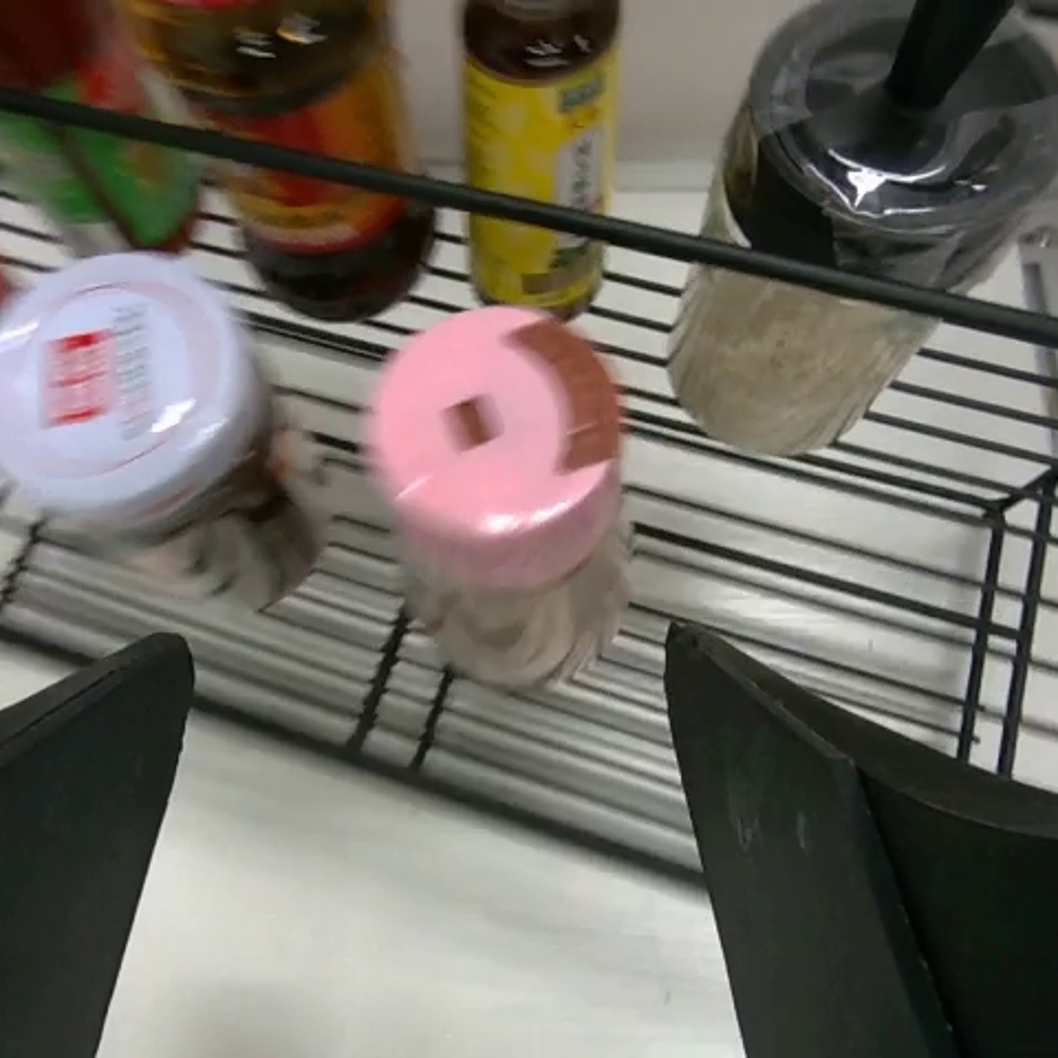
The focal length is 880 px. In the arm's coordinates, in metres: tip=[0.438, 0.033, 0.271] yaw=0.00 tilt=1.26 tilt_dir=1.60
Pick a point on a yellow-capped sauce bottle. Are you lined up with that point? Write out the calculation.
Yellow-capped sauce bottle: at (543, 56)
Spot straight below the gripper: (495, 789)
Error right in the image ~ 0.025 m
Error up in the image ~ 0.126 m
Image right, in the arm's axes = (cos(yaw), sin(yaw)) = (cos(0.00), sin(0.00)) = (1.000, 0.000)
Image up, in the arm's axes = (-sin(yaw), cos(yaw)) = (0.000, 1.000)
Move = error right * image right + error up * image up = 0.025 * (1.000, 0.000) + 0.126 * (0.000, 1.000) = (0.025, 0.126) m
Goal = tip + move = (0.438, 0.033) + (0.025, 0.126) = (0.463, 0.159) m
Distance to move = sqrt(0.025**2 + 0.126**2) = 0.128 m
Lined up (within 0.02 m)? 0.128 >= 0.02, so no
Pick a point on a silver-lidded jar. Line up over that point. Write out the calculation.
Silver-lidded jar: at (115, 391)
Spot straight below the gripper: (495, 789)
Error right in the image ~ -0.067 m
Error up in the image ~ 0.058 m
Image right, in the arm's axes = (cos(yaw), sin(yaw)) = (cos(0.00), sin(0.00)) = (1.000, 0.000)
Image up, in the arm's axes = (-sin(yaw), cos(yaw)) = (0.000, 1.000)
Move = error right * image right + error up * image up = -0.067 * (1.000, 0.000) + 0.058 * (0.000, 1.000) = (-0.067, 0.058) m
Goal = tip + move = (0.438, 0.033) + (-0.067, 0.058) = (0.371, 0.091) m
Distance to move = sqrt((-0.067)**2 + 0.058**2) = 0.089 m
Lined up before the move (within 0.02 m)? 0.089 >= 0.02, so no
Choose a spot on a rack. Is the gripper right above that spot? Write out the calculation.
Rack: at (944, 571)
Spot straight below the gripper: (495, 789)
Error right in the image ~ 0.206 m
Error up in the image ~ 0.091 m
Image right, in the arm's axes = (cos(yaw), sin(yaw)) = (cos(0.00), sin(0.00)) = (1.000, 0.000)
Image up, in the arm's axes = (-sin(yaw), cos(yaw)) = (0.000, 1.000)
Move = error right * image right + error up * image up = 0.206 * (1.000, 0.000) + 0.091 * (0.000, 1.000) = (0.206, 0.091) m
Goal = tip + move = (0.438, 0.033) + (0.206, 0.091) = (0.644, 0.124) m
Distance to move = sqrt(0.206**2 + 0.091**2) = 0.225 m
Lined up (within 0.02 m)? 0.225 >= 0.02, so no
